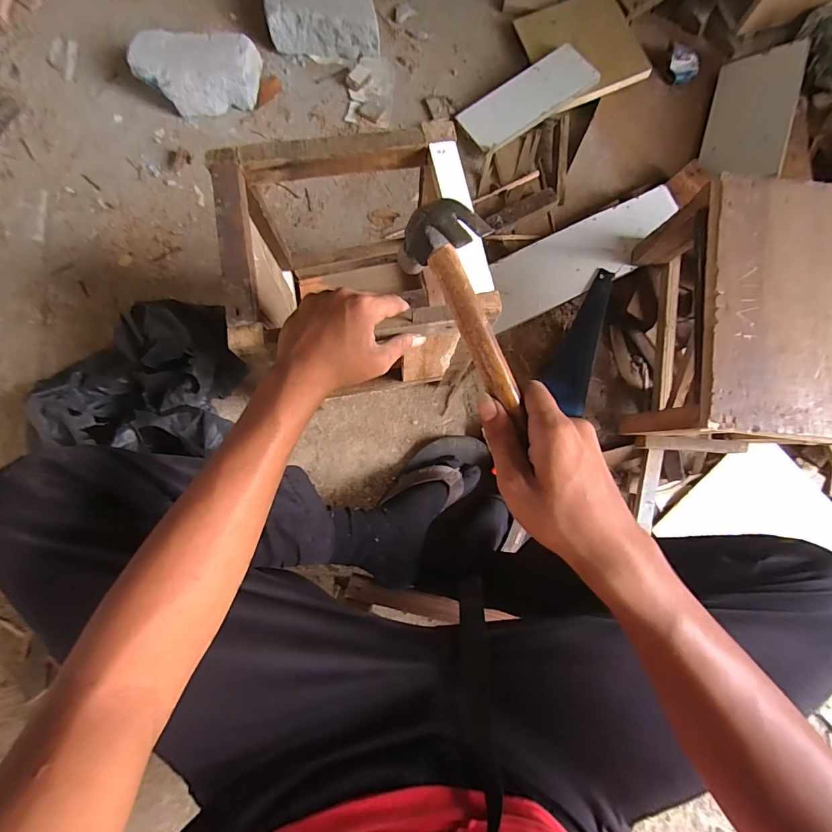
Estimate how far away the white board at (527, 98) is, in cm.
81.6
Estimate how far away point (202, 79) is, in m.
0.75
